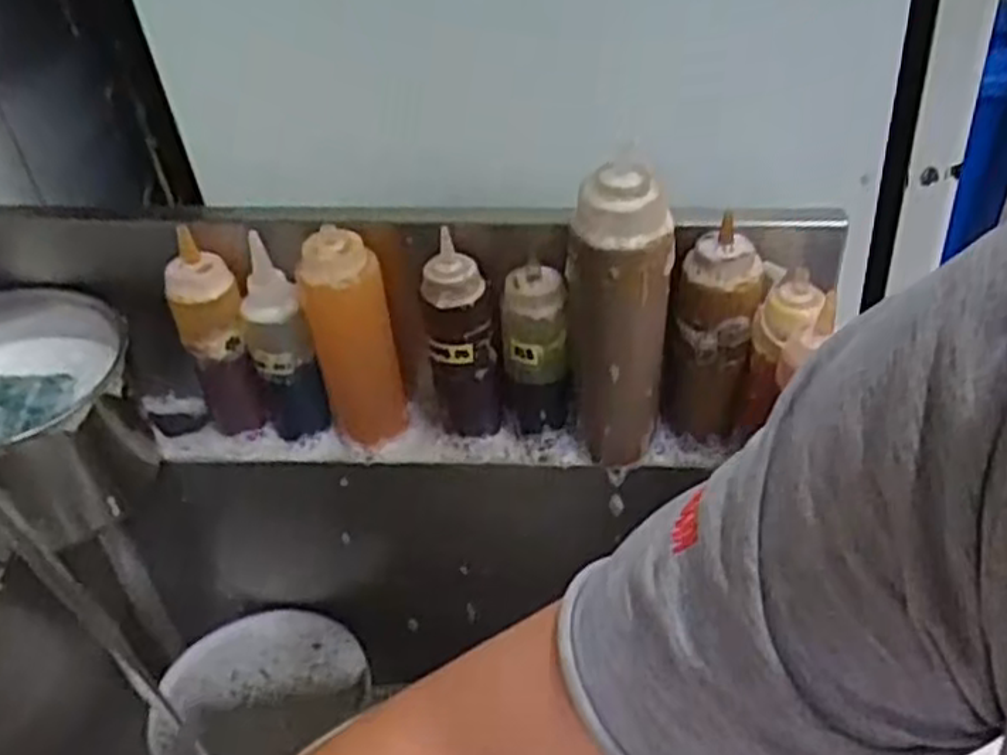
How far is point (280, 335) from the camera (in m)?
0.664
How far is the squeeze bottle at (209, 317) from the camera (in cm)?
68.9
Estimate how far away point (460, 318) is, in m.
0.659
